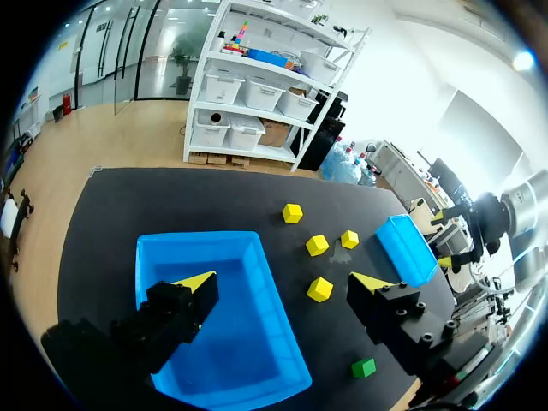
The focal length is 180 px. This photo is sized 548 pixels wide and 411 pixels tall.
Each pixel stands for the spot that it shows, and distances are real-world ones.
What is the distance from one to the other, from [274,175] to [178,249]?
328mm

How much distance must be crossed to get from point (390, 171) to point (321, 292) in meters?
3.370

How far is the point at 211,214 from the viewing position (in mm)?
326

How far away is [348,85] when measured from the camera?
72.57 inches

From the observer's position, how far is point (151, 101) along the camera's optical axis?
1.856m

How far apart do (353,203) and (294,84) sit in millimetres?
1606

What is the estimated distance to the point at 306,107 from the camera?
136.9 cm

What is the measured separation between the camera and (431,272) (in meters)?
0.383

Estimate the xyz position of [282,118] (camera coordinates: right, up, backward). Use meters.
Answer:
(0.006, 0.756, -1.374)

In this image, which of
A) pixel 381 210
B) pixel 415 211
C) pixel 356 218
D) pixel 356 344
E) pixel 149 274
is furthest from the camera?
pixel 415 211

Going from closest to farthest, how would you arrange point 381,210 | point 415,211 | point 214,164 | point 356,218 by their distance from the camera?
point 356,218 → point 381,210 → point 214,164 → point 415,211

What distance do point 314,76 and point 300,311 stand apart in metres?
1.546

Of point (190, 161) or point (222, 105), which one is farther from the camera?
point (190, 161)

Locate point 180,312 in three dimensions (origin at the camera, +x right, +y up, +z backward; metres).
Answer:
(-0.046, -0.047, -0.062)

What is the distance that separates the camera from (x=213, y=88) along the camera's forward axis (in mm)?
1012

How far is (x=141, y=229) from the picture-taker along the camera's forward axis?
243 millimetres

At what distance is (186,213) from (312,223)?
276 millimetres

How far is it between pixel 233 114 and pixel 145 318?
170.1 centimetres

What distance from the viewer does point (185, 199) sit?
321 mm

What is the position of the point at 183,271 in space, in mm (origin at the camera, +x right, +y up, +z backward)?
(-151, -95, -235)

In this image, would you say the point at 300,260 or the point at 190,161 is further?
the point at 190,161

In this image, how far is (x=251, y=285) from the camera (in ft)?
0.854

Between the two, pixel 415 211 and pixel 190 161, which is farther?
pixel 415 211
